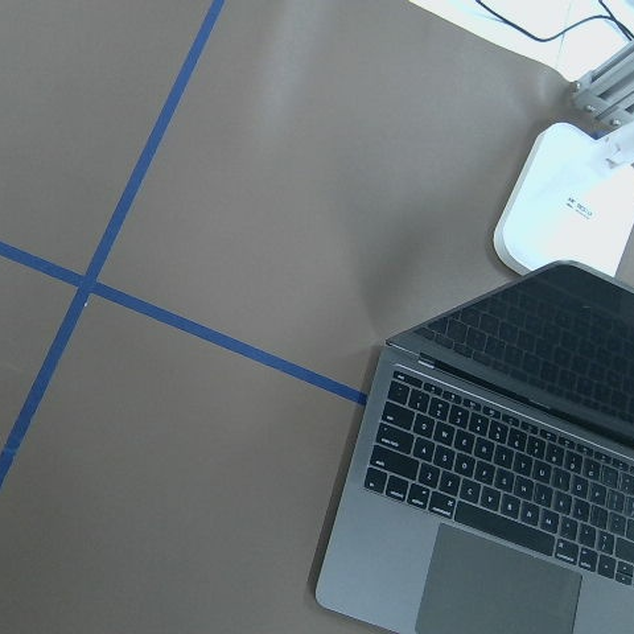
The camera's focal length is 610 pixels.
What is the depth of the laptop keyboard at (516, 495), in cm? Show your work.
Physical size ~ 10.1 cm
Edge pixels: (501, 537), (542, 428)
Apparent size = sqrt((542 - 501)**2 + (537 - 428)**2) = 116 px
Depth = focal length * physical size / apparent size = 610 * 10.1 / 116 = 53.1 cm
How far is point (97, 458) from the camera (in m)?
0.458
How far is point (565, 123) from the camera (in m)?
0.605
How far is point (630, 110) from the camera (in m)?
0.608
